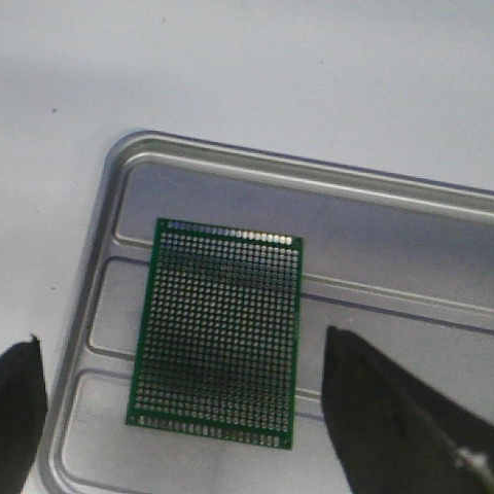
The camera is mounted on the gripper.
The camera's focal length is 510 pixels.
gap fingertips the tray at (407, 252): 5.1in.
